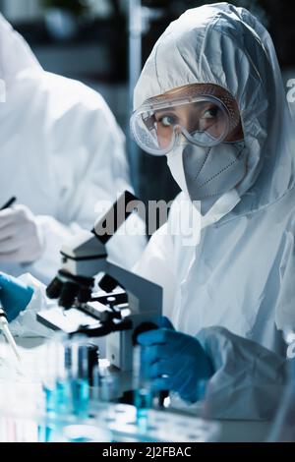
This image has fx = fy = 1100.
The microscope near (x=114, y=292): how wide? I need it in m. Leave out the unit.
=> 0.15
Grasp planning: width of the blue latex glove near (x=175, y=361)? I need it in m. Leave out the unit.
=> 0.11
How long is the clear safety goggles near (x=184, y=120) from one end to the other? I need it in m. Leave out the unit.
=> 0.16
So how far away from us is the blue latex glove near (x=175, y=361) in this picture? I need it in m. Leave out the unit.
=> 1.47
